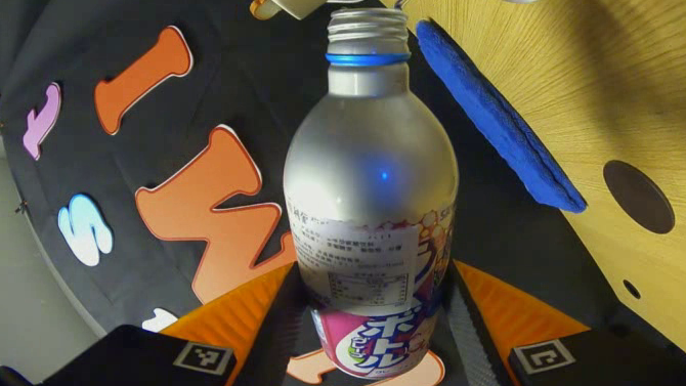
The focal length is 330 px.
Input: Locate the bottle with one point.
Output: column 371, row 188
Input: What's the distance to the spot at pixel column 250, row 352 from the camera position? A rough figure will do. Spell it out.
Output: Nine centimetres.
Input: Estimate the real-world distance between the spot at pixel column 546, row 43 and the spot at pixel column 182, row 237. A rough figure will do. Spell it out.
Output: Sixty-five centimetres.
